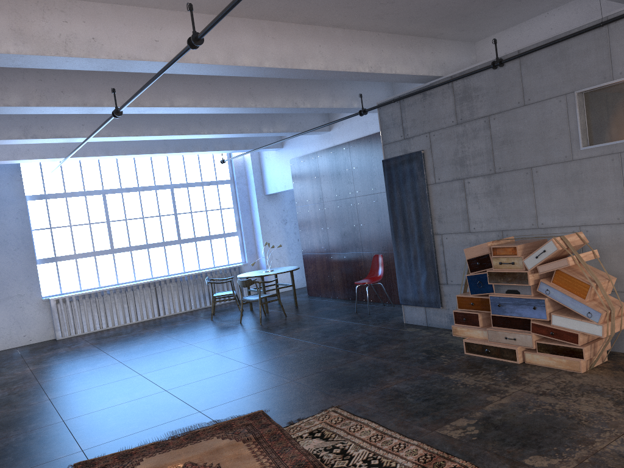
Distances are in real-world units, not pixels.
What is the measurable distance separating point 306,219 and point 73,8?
7.66m

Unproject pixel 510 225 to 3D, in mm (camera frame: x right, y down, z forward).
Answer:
(2096, -239, 6449)

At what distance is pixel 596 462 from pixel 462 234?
12.9 ft

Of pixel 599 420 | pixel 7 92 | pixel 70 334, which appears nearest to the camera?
pixel 599 420

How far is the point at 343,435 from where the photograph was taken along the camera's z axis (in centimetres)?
436

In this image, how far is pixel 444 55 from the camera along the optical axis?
291 inches

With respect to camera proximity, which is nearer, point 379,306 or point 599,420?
point 599,420

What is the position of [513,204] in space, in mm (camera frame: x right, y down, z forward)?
(2106, -488, 6370)

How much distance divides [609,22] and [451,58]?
2.60m

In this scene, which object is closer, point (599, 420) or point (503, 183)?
point (599, 420)

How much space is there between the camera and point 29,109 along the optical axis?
20.5 ft

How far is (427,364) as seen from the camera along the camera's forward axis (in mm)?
6043

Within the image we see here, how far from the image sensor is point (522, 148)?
6166 millimetres

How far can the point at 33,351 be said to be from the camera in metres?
10.1

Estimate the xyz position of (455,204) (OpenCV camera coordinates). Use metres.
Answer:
(1.59, -0.54, 7.10)

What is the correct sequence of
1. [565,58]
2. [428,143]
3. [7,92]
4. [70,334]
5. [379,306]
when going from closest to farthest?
[565,58] < [7,92] < [428,143] < [379,306] < [70,334]

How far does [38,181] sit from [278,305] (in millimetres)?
5603

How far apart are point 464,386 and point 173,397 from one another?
3.21 meters

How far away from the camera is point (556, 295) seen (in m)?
5.25

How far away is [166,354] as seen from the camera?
8.31 m

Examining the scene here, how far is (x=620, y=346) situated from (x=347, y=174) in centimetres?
622

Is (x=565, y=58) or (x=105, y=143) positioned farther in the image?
(x=105, y=143)

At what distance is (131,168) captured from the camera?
12.2 meters
